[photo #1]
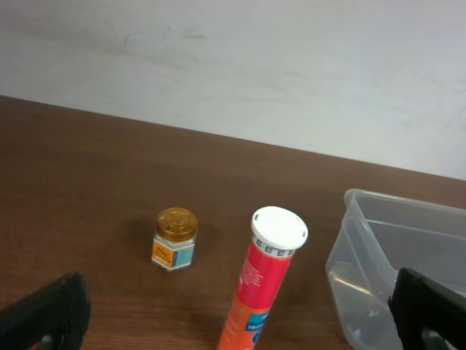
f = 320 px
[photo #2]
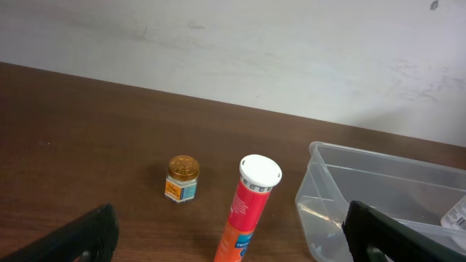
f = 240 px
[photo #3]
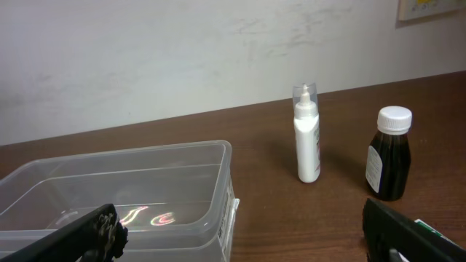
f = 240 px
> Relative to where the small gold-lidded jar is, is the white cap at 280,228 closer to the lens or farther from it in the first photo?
closer
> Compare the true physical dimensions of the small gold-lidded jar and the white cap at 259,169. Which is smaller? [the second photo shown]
the white cap
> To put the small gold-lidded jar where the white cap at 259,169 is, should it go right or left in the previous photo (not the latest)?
right
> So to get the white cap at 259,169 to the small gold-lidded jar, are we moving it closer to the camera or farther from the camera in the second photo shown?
farther
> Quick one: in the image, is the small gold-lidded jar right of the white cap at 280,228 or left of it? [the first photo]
left
